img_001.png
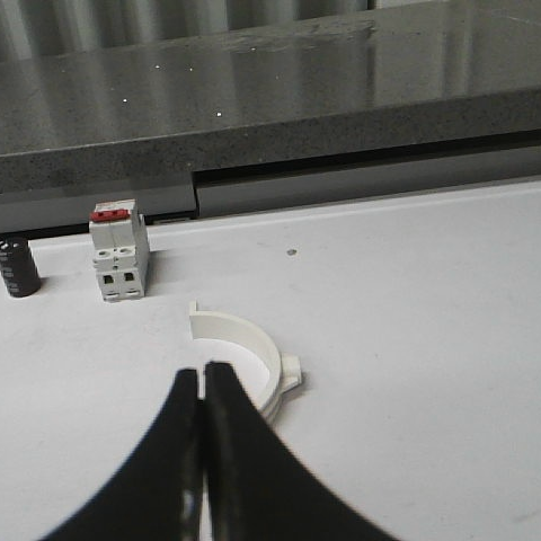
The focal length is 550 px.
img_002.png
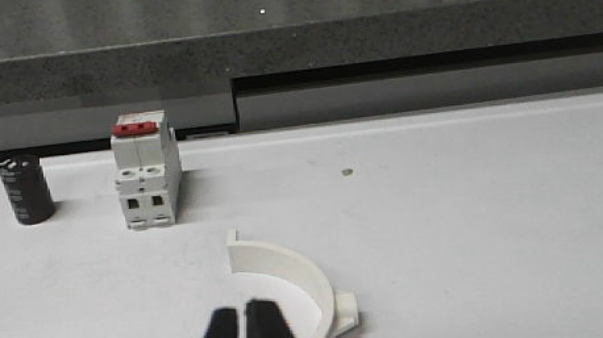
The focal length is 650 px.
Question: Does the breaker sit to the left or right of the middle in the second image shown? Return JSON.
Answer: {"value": "left"}

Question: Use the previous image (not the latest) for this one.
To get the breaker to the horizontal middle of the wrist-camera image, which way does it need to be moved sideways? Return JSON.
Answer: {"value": "right"}

